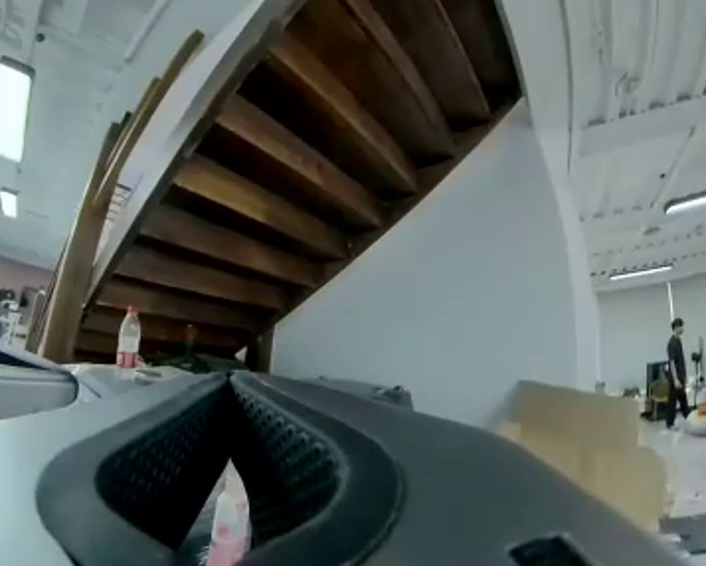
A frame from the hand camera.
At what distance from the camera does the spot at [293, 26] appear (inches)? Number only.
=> 28.0
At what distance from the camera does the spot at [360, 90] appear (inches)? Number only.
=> 40.7
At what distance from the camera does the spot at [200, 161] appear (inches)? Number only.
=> 35.7
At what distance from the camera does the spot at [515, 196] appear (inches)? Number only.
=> 57.2
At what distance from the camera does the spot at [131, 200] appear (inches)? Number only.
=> 35.0
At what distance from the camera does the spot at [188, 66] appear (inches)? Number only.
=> 31.9
